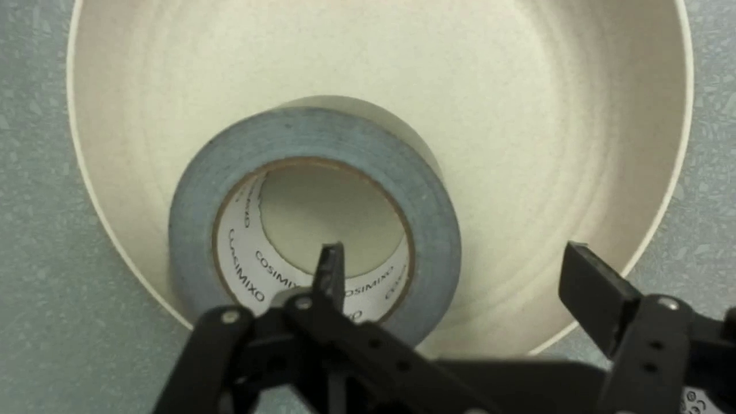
camera depth of the tape @ (434, 230): 157 millimeters
camera range to the plate @ (506, 115): 194 millimeters
additional distance the surface at (292, 263) beyond the surface at (342, 121): 78 millimeters
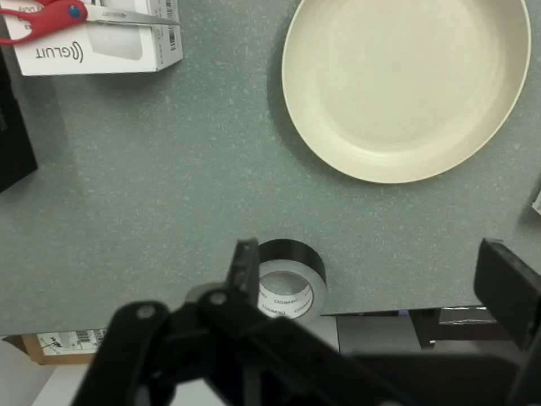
camera depth of the surface at (323, 210): 542 millimeters
camera range to the plate @ (403, 84): 458 millimeters
additional distance the surface at (67, 226) beyond the surface at (165, 44): 170 millimeters
